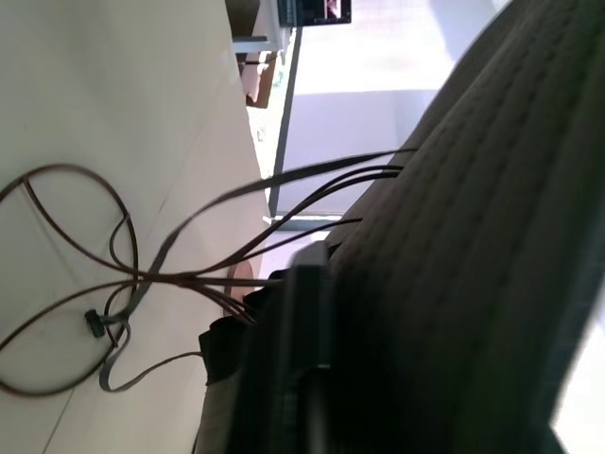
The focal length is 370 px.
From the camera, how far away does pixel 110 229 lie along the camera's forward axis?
305 mm

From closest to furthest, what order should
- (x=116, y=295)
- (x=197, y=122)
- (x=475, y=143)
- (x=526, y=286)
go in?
(x=526, y=286), (x=475, y=143), (x=116, y=295), (x=197, y=122)

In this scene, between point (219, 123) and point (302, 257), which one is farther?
point (219, 123)

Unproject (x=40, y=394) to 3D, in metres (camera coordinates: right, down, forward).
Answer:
(-0.168, 0.110, 0.241)

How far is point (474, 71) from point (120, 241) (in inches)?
11.53

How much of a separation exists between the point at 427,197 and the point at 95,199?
27.8 centimetres

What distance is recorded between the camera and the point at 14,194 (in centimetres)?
21.9

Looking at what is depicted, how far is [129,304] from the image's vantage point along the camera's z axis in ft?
1.09

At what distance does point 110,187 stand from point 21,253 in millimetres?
93

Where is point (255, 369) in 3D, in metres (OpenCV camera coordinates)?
(-0.008, 0.026, 0.068)

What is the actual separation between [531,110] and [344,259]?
50 mm

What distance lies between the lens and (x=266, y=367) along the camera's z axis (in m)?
0.07

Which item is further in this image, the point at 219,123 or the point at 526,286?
the point at 219,123

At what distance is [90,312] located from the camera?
0.28m

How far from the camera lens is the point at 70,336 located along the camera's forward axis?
0.27 meters

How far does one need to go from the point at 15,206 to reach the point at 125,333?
0.15m

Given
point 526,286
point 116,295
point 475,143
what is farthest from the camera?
point 116,295

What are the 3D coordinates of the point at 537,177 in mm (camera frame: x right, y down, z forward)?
(40, -8, 62)

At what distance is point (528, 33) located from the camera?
0.269 ft

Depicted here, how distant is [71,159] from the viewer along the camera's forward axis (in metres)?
0.26

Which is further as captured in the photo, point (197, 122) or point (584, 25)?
point (197, 122)

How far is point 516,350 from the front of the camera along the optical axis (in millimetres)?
52
